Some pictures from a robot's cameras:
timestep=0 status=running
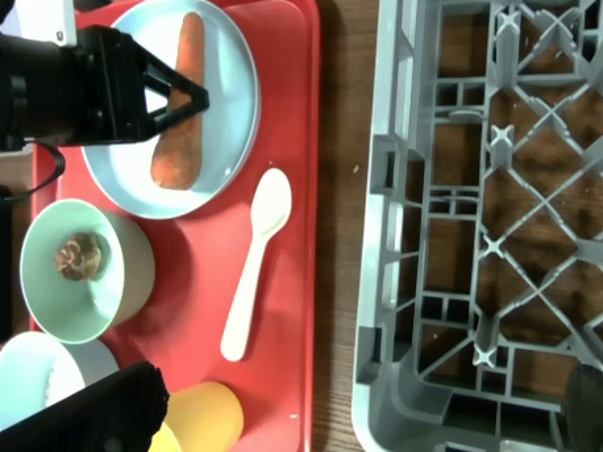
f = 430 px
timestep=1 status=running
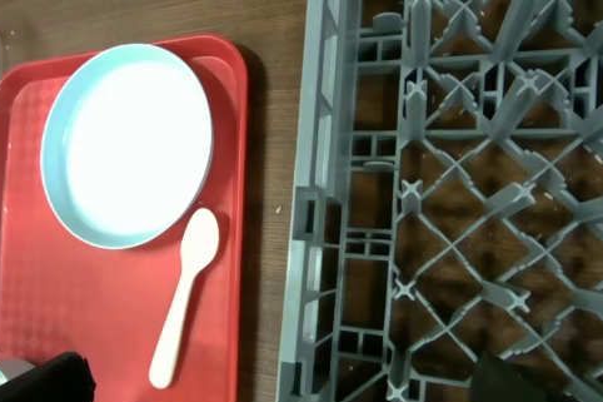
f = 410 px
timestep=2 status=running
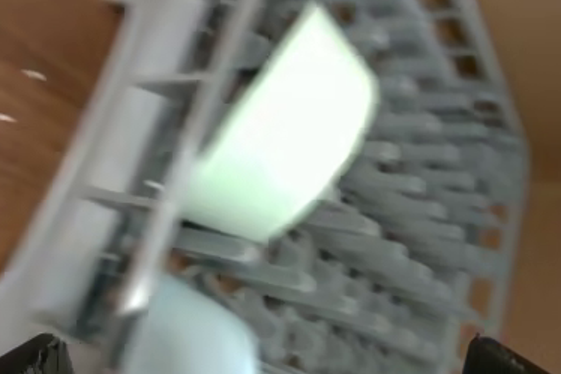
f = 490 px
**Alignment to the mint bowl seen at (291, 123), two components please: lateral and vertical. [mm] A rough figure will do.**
right 10; up 15

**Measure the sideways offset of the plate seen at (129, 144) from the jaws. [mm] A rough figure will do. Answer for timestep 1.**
left 143

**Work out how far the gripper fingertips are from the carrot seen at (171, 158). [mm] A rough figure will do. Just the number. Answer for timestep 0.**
286

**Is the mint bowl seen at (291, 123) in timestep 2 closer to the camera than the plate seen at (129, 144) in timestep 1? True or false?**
true

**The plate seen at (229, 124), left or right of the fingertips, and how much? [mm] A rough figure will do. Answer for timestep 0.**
left 110

